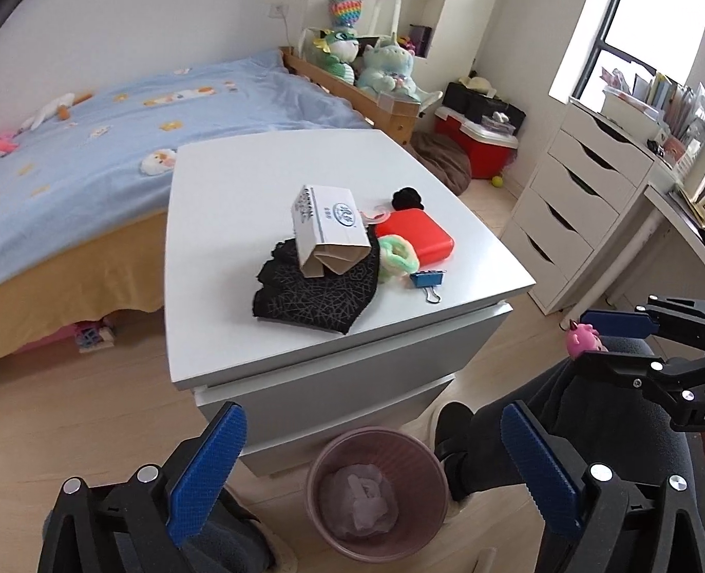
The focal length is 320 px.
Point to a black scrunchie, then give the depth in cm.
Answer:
(408,198), 33.1 cm

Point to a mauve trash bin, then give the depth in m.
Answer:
[377,493], 0.504 m

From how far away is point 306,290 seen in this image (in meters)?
0.220

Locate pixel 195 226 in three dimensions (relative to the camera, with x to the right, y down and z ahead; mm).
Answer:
(-152, -61, 276)

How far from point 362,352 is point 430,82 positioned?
1.731 m

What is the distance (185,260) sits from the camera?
24.4cm

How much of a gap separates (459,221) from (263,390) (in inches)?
10.88

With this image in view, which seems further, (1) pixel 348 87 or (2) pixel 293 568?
(1) pixel 348 87

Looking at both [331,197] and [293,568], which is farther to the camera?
[293,568]

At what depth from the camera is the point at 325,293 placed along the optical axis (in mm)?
223

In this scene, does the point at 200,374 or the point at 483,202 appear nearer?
the point at 200,374

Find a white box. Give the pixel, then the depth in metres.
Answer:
(327, 231), 0.209 metres

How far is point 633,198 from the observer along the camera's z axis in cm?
58.7

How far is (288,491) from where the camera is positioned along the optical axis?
0.518 m

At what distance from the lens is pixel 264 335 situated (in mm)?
208

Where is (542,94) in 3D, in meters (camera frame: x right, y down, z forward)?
(0.972, -1.065, 1.229)

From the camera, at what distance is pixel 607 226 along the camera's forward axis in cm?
69.1

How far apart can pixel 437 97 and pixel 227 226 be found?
1.209 metres

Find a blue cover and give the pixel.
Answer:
[89, 141]

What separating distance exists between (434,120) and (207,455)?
73.77 inches

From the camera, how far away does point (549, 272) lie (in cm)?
93.8

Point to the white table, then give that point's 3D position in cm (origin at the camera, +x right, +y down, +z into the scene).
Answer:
(227,198), at (-13.4, -9.7, 31.2)
